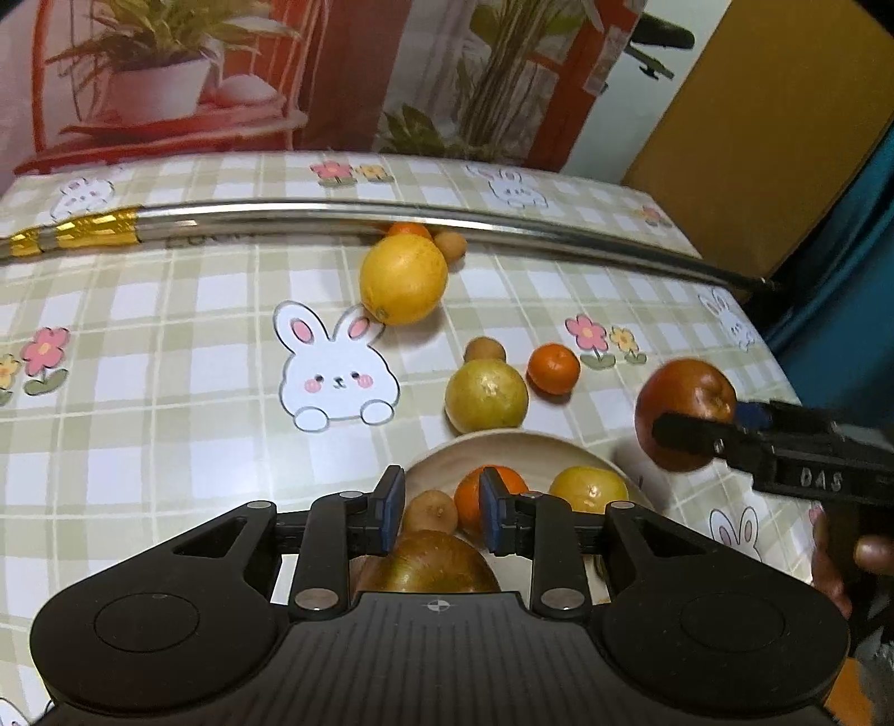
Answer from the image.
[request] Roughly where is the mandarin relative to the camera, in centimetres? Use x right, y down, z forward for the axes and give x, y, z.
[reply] (1.3, 5.7, 19.4)
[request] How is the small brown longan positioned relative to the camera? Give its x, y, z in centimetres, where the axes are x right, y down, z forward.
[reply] (-0.4, 6.3, 18.5)
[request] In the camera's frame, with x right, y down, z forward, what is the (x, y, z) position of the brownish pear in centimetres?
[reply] (-0.4, 6.6, 13.5)
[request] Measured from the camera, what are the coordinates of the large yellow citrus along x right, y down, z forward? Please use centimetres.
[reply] (-2.1, -5.8, 24.2)
